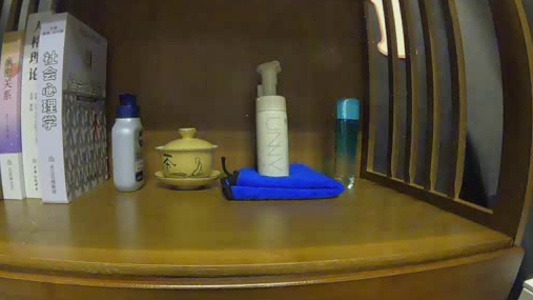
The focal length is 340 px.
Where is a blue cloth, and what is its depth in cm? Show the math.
Pixel: (303, 184)
Endpoints: (228, 183), (335, 180)
Size in pixels = sqrt((335 - 228)^2 + (183 - 180)^2) = 107 px
Physical size ≈ 12.8 cm
Depth = focal length * physical size / size in pixels = 340 * 12.8 / 107 = 40.7 cm
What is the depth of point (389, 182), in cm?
45.4
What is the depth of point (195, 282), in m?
0.208
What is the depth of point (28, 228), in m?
0.276
